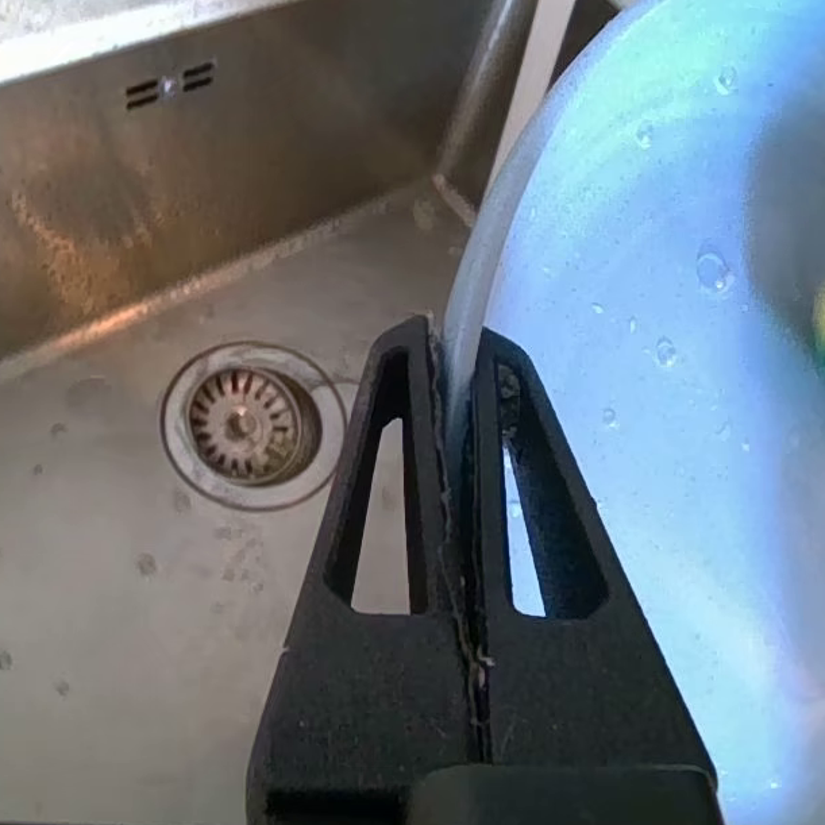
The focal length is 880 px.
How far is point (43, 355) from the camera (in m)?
0.517
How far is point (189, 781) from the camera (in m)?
0.437
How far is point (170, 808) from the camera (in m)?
0.430
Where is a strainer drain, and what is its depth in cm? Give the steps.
Position in the image: (250, 420)
Endpoints: (223, 501), (281, 347)
Span in pixels = sqrt((281 - 223)^2 + (501 - 347)^2) = 165 px
Actual span ≈ 10.7 cm
Distance = focal length * actual span / span in pixels = 880 * 10.7 / 165 = 57.1 cm
